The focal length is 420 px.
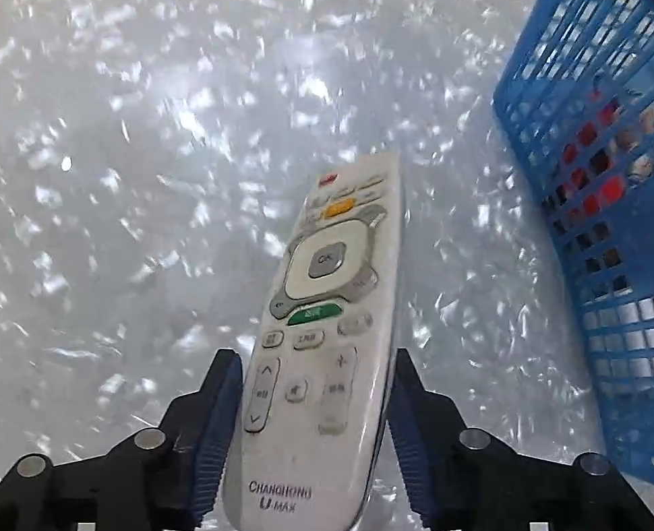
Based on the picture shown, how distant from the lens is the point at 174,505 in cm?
6.1

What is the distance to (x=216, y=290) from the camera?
0.163m

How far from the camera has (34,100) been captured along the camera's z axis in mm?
174

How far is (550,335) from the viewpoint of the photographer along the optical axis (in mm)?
175

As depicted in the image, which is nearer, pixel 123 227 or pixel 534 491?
pixel 534 491

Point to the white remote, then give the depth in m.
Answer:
[320, 354], 0.104 m

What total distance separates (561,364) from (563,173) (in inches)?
3.54

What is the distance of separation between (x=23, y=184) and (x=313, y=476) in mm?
188

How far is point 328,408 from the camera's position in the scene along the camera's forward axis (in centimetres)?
9.2

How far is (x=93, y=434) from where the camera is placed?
0.461ft

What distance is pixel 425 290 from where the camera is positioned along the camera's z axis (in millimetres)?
174

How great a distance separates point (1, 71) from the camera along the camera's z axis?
0.576 ft

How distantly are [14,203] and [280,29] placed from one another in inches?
6.66

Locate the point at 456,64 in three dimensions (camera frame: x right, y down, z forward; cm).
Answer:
(7.6, -11.6, 21.2)

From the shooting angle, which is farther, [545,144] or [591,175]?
[545,144]

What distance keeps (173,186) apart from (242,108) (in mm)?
51

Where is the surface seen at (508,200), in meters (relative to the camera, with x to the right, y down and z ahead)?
(0.091, -0.032, 0.191)

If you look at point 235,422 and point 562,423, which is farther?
point 562,423
